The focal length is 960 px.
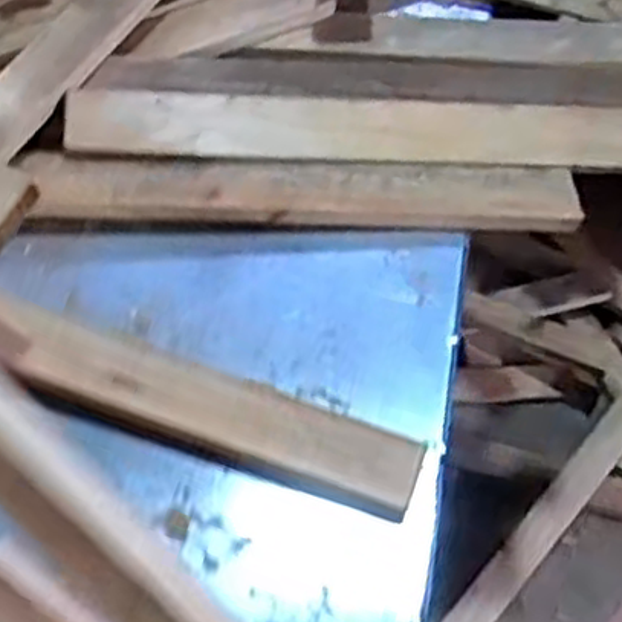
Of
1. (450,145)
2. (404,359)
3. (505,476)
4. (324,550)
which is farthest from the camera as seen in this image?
(505,476)

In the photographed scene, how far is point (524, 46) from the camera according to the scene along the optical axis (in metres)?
0.886

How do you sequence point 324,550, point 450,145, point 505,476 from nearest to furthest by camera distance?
point 324,550 < point 450,145 < point 505,476

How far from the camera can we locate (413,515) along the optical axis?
2.054 feet

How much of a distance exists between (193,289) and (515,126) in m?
0.309

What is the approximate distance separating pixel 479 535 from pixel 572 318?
0.409 metres

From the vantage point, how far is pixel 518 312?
155.6 cm

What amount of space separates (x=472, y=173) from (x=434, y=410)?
21.1 cm

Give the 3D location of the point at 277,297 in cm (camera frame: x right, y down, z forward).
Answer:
(-2.6, -1.1, 72.4)

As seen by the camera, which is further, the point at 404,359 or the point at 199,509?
the point at 404,359

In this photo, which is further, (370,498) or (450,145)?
(450,145)

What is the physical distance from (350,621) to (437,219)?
12.46 inches

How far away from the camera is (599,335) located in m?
1.614

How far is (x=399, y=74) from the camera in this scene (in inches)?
32.27

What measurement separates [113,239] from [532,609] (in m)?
0.916

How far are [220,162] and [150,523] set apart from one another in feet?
0.956

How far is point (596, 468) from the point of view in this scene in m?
1.506

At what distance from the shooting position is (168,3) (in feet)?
2.718

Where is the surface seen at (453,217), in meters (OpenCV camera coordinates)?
(0.111, -0.075, 0.770)

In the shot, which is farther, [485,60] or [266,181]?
[485,60]

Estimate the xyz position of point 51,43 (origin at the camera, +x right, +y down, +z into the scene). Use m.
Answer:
(-0.210, -0.217, 0.744)

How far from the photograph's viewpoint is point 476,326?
1607 millimetres

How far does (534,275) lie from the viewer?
162.1cm
